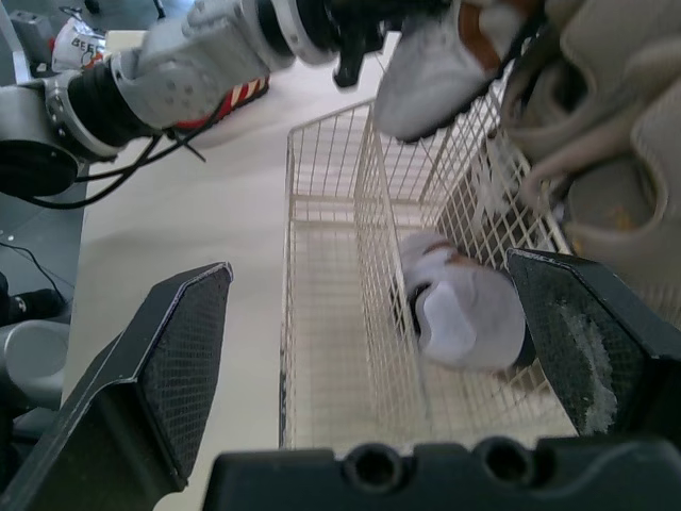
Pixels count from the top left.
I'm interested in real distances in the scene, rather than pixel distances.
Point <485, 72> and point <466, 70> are 0.9 cm apart.
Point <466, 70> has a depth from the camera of 20.6 cm.
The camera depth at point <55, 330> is 44.5 cm.
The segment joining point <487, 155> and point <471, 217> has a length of 4.7 cm.
